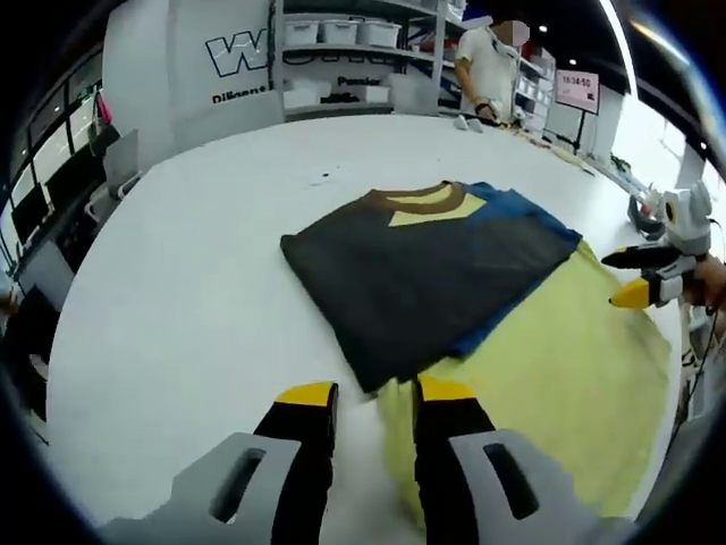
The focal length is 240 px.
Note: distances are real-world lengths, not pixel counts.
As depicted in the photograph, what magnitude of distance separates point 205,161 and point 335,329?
561mm

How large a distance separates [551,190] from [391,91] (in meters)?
2.03

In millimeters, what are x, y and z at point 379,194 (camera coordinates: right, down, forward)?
(13, -92, 275)

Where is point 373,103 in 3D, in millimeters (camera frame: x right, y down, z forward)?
(45, -1481, 1740)

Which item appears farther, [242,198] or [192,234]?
[242,198]

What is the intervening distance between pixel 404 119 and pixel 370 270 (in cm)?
83.1

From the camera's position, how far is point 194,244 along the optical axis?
0.700 feet

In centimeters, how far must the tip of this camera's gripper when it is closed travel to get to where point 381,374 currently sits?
1.1

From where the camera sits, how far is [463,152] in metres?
0.48

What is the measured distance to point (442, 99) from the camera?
2.23 metres

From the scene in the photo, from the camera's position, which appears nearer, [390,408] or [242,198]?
[390,408]

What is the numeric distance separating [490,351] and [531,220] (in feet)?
0.71

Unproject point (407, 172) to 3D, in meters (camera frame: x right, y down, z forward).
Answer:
(0.061, -0.157, 0.351)

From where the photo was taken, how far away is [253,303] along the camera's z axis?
165 mm

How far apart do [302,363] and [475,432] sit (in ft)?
0.35

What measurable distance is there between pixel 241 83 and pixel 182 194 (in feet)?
7.27

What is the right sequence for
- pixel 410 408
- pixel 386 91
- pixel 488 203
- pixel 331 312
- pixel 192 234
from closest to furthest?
pixel 410 408
pixel 331 312
pixel 192 234
pixel 488 203
pixel 386 91

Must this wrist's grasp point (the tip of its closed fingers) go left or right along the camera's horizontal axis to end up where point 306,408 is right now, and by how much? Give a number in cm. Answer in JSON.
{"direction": "left", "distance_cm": 2.2}

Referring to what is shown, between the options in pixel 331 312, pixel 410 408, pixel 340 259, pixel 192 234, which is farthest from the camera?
pixel 192 234

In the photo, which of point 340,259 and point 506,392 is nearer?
point 506,392

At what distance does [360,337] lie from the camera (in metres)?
0.14

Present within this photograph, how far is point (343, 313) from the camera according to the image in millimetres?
155

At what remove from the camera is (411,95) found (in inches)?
69.85

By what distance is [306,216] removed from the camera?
249mm

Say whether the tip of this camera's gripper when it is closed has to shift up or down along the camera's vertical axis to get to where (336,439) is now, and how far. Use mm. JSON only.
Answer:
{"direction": "down", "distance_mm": 37}

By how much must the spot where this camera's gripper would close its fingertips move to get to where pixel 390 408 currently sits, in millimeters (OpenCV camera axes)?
(15, 22, -9)

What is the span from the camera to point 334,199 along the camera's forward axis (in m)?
0.28
